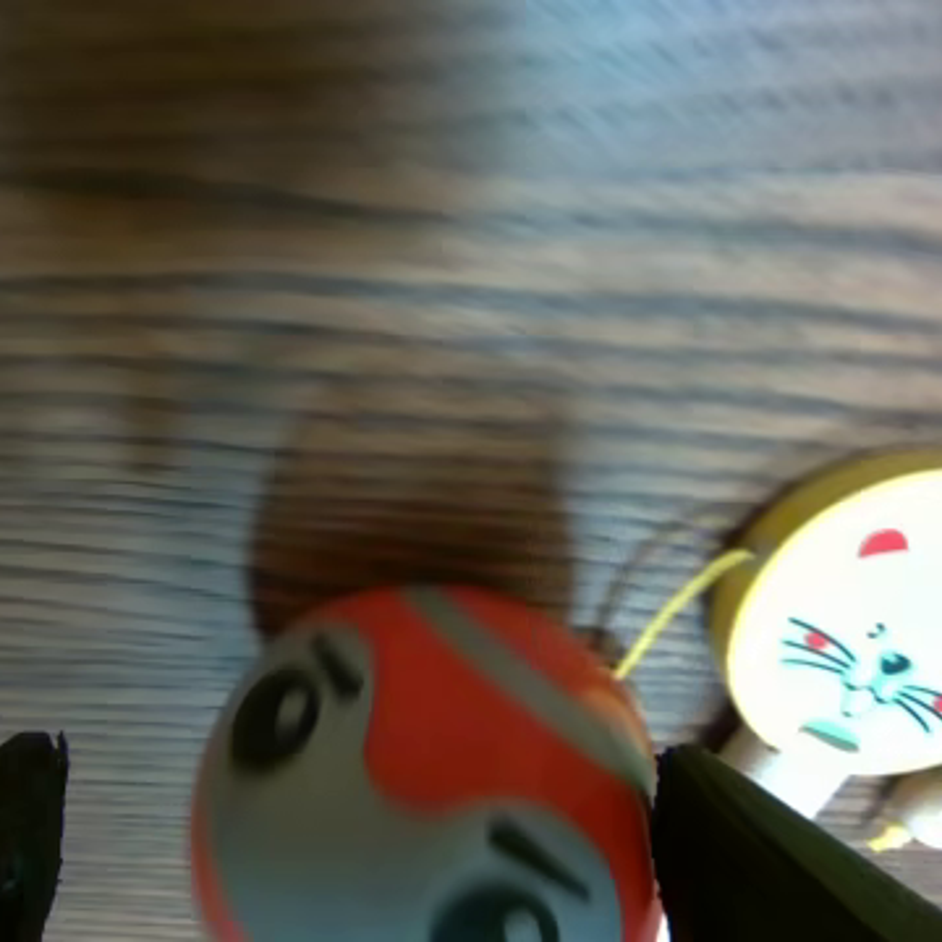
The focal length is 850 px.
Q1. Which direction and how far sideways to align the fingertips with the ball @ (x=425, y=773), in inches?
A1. Right: 0.3 in.

